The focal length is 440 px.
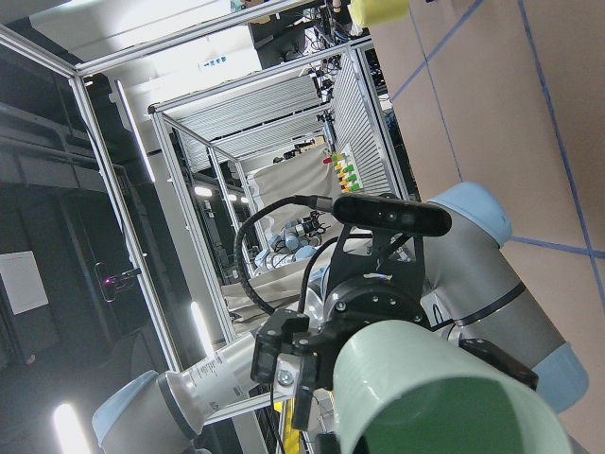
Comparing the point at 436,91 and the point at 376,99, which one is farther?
the point at 376,99

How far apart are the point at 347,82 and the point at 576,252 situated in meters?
1.811

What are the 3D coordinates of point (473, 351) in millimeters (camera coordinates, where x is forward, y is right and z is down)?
(259, 100, 74)

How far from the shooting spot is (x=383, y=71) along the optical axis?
53.03 inches

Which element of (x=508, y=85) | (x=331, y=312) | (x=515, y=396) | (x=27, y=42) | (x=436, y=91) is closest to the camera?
(x=515, y=396)

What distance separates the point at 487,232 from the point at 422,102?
75.8 cm

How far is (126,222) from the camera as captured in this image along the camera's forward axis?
133.9 cm

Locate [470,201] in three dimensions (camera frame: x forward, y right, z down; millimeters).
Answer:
(421, 160, -23)

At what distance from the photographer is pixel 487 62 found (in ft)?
2.332

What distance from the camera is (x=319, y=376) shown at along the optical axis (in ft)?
0.855

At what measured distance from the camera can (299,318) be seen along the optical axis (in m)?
0.305

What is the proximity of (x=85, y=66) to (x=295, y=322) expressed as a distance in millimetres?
1352

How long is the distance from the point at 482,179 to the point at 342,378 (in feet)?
2.583

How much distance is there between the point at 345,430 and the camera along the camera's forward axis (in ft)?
0.509

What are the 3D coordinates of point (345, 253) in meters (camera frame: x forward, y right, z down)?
(0.325, 0.031, 0.020)

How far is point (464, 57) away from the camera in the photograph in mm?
782

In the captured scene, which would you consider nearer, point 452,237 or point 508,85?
point 452,237

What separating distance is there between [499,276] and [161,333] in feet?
4.018

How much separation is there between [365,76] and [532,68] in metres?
1.479

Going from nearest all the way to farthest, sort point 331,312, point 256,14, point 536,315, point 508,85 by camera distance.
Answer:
point 331,312, point 536,315, point 508,85, point 256,14

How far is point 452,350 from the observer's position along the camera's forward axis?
17.3 centimetres

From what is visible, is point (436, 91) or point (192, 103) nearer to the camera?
point (436, 91)

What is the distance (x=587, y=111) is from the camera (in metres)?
0.516
